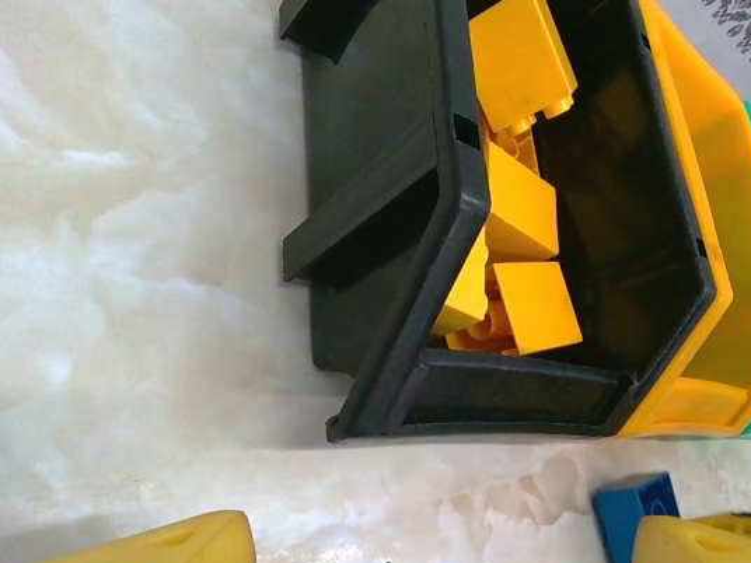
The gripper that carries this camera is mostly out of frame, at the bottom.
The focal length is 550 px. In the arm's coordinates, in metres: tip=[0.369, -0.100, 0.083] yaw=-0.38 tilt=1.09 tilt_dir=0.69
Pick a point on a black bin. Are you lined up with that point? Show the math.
Black bin: pixel (449, 210)
Going straight down, the gripper lands at: (261, 557)
Offset right in the image ~ -0.008 m (as if seen from straight overhead; perspective puts the point's pixel right of the landing spot)
Offset up in the image ~ 0.060 m
Image right, in the arm's axes = (cos(yaw), sin(yaw)) = (cos(-0.38), sin(-0.38)) = (0.929, -0.371)
Image up, in the arm's axes = (-sin(yaw), cos(yaw)) = (0.371, 0.929)
Move = offset right * image right + offset up * image up = -0.008 * (0.929, -0.371) + 0.060 * (0.371, 0.929) = (0.015, 0.059) m
New position = tip + move = (0.369, -0.100) + (0.015, 0.059) = (0.384, -0.041) m
Distance to move = sqrt(0.015**2 + 0.059**2) = 0.061 m
Lined up (within 0.02 m)? 0.061 >= 0.02, so no
